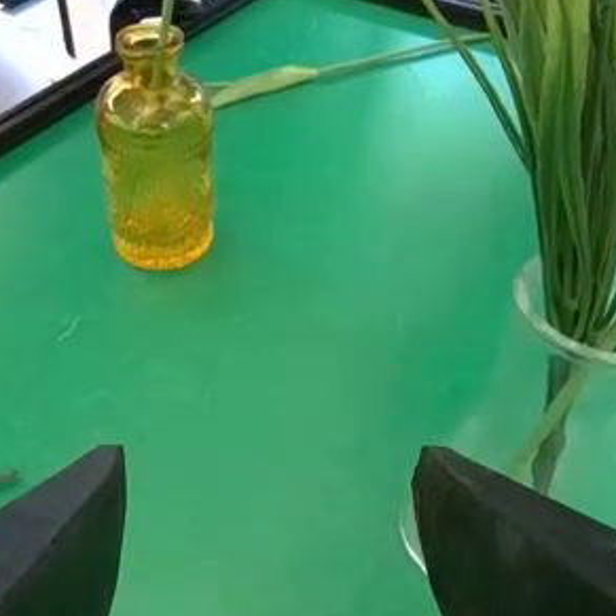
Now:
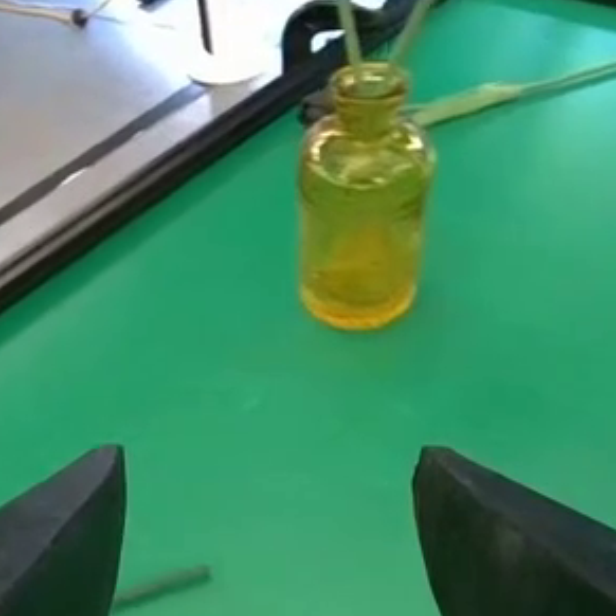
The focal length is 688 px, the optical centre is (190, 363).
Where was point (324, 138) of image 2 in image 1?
[118, 91]
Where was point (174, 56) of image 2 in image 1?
[38, 59]
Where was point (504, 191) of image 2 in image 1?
[298, 155]
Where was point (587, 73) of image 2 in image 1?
[375, 60]
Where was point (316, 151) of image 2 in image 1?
[111, 102]
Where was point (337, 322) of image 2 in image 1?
[146, 264]
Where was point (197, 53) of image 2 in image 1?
[61, 57]
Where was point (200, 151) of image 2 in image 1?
[28, 119]
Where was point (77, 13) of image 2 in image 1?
out of view
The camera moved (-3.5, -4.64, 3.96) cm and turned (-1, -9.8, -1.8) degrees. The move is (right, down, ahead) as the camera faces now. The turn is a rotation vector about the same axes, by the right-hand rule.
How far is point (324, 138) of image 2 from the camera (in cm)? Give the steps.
Same point in image 1: (118, 91)
Lens distortion: small
Corrected for the turn = (118, 91) rotated by (1, 9.8, 1.8) degrees = (245, 77)
Parallax in x = 245 − 324 = -79 px
Pixels from centre = 245 − 190 = 55 px
Depth = (focal length × move right − pixels from centre × move ahead) / parallax = (688 × (-3.5) − 55 × 3.96) / (-79) = (-2408 − 217.8) / (-79) = -2625.8 / (-79) = 33.2 cm
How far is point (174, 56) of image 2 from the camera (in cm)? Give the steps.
Same point in image 1: (38, 59)
Lens distortion: small
Corrected for the turn = (38, 59) rotated by (1, 9.8, 1.8) degrees = (167, 48)
Parallax in y = 48 − 56 = -8 px, too small to triangulate
Depth ≈ 266.7 cm
